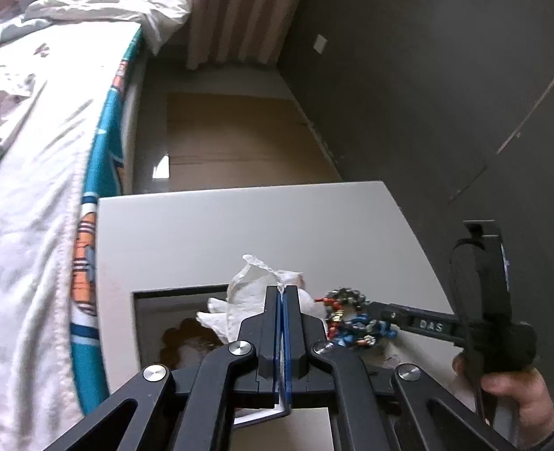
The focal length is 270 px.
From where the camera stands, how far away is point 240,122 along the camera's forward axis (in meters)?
1.181

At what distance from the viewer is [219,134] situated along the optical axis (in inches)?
43.06

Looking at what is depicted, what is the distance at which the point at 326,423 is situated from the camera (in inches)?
8.58

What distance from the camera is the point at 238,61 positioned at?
144.8 cm

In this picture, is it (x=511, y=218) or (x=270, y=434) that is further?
(x=511, y=218)

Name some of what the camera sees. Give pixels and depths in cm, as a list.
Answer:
- white table [233,225]: 32.2 cm
- open dark box [171,314]: 21.5 cm

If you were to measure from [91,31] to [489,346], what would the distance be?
43.01 inches

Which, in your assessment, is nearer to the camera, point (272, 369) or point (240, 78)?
point (272, 369)

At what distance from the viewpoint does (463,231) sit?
0.639 m

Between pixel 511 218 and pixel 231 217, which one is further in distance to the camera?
pixel 511 218

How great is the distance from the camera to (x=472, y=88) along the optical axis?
1.779 ft

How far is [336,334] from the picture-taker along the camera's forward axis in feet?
0.880

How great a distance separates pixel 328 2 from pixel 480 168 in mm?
1125

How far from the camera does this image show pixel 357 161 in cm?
104.8

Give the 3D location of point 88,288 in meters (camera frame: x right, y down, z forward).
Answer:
(-0.196, 0.066, 0.230)

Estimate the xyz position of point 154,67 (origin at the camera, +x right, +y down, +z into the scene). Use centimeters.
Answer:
(-69.5, -88.7, 124.4)

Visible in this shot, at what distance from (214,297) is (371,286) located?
206mm

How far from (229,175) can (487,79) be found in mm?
907
